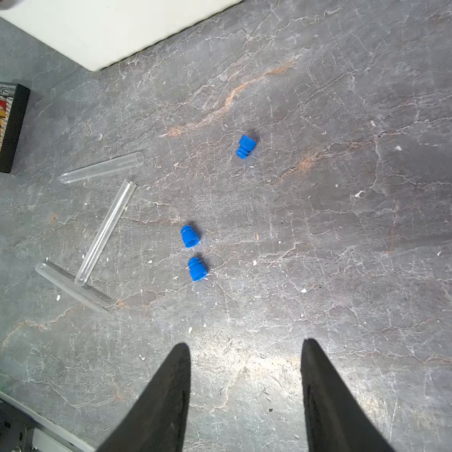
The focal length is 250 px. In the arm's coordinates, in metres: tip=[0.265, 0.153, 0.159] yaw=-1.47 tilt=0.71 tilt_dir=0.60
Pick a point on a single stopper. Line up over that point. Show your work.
Single stopper: at (245, 146)
Spot straight below the gripper: (306, 303)
Error right in the image ≈ -0.054 m
Error up in the image ≈ 0.143 m
Image right, in the arm's axes = (cos(yaw), sin(yaw)) = (cos(-1.47), sin(-1.47)) = (0.101, -0.995)
Image up, in the arm's axes = (-sin(yaw), cos(yaw)) = (0.995, 0.101)
Move = error right × image right + error up × image up = -0.054 × (0.101, -0.995) + 0.143 × (0.995, 0.101) = (0.137, 0.068) m
New position = tip + move = (0.265, 0.153) + (0.137, 0.068) = (0.402, 0.221) m
Length of the move = √(0.137² + 0.068²) = 0.153 m
Already lined up (within 0.02 m)? 0.153 ≥ 0.02, so no
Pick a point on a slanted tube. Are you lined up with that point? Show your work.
Slanted tube: at (106, 235)
Spot straight below the gripper: (306, 303)
Error right in the image ≈ -0.259 m
Error up in the image ≈ 0.063 m
Image right, in the arm's axes = (cos(yaw), sin(yaw)) = (cos(-1.47), sin(-1.47)) = (0.101, -0.995)
Image up, in the arm's axes = (-sin(yaw), cos(yaw)) = (0.995, 0.101)
Move = error right × image right + error up × image up = -0.259 × (0.101, -0.995) + 0.063 × (0.995, 0.101) = (0.037, 0.264) m
New position = tip + move = (0.265, 0.153) + (0.037, 0.264) = (0.302, 0.417) m
Length of the move = √(0.037² + 0.264²) = 0.267 m
Lined up (within 0.02 m)? 0.267 ≥ 0.02, so no
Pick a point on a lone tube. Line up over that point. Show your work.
Lone tube: at (101, 168)
Spot straight below the gripper: (306, 303)
Error right in the image ≈ -0.267 m
Error up in the image ≈ 0.149 m
Image right, in the arm's axes = (cos(yaw), sin(yaw)) = (cos(-1.47), sin(-1.47)) = (0.101, -0.995)
Image up, in the arm's axes = (-sin(yaw), cos(yaw)) = (0.995, 0.101)
Move = error right × image right + error up × image up = -0.267 × (0.101, -0.995) + 0.149 × (0.995, 0.101) = (0.121, 0.281) m
New position = tip + move = (0.265, 0.153) + (0.121, 0.281) = (0.386, 0.434) m
Length of the move = √(0.121² + 0.281²) = 0.306 m
Already lined up (within 0.02 m)? 0.306 ≥ 0.02, so no
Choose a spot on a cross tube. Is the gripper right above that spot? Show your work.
Cross tube: at (70, 283)
Spot straight below the gripper: (306, 303)
Error right in the image ≈ -0.314 m
Error up in the image ≈ 0.002 m
Image right, in the arm's axes = (cos(yaw), sin(yaw)) = (cos(-1.47), sin(-1.47)) = (0.101, -0.995)
Image up, in the arm's axes = (-sin(yaw), cos(yaw)) = (0.995, 0.101)
Move = error right × image right + error up × image up = -0.314 × (0.101, -0.995) + 0.002 × (0.995, 0.101) = (-0.030, 0.313) m
New position = tip + move = (0.265, 0.153) + (-0.030, 0.313) = (0.235, 0.466) m
Length of the move = √((-0.030)² + 0.313²) = 0.314 m
Lined up (within 0.02 m)? 0.314 ≥ 0.02, so no
